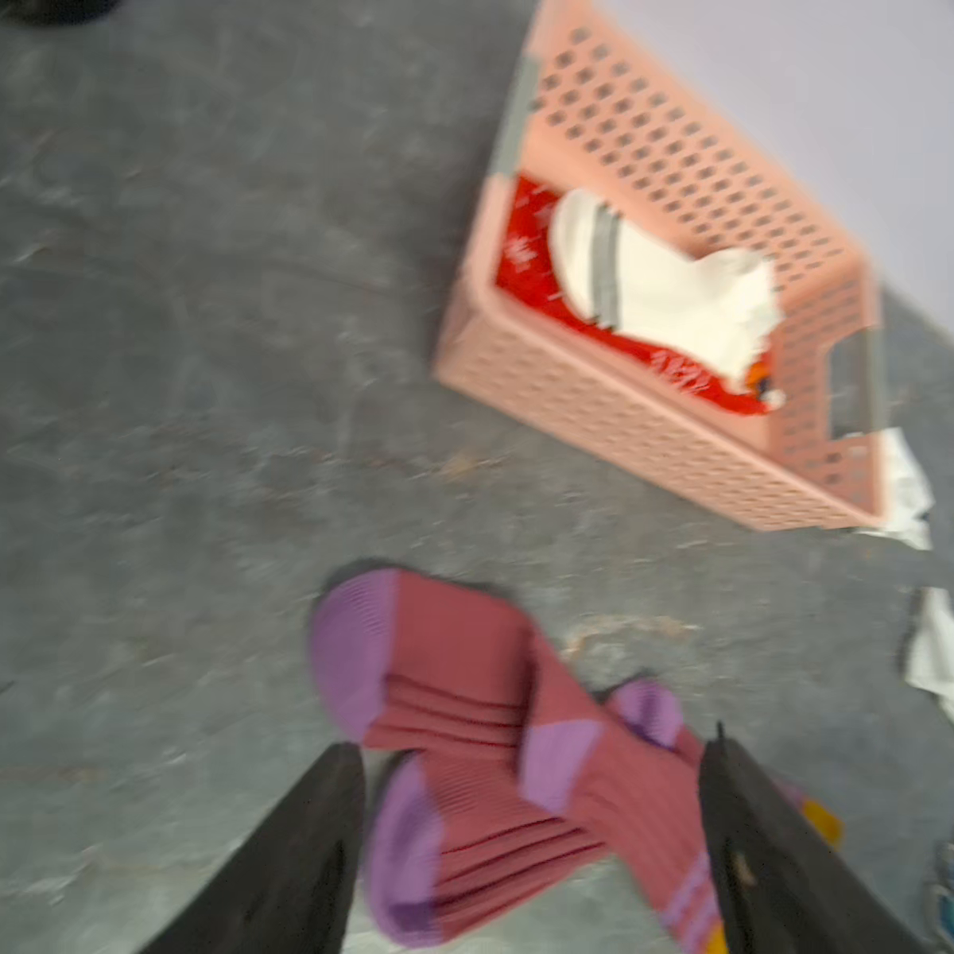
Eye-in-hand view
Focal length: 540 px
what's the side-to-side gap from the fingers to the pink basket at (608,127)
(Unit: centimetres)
Right: 5.8 centimetres
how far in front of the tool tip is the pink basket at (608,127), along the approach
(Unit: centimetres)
35.2 centimetres
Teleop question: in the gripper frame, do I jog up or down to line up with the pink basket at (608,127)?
Up
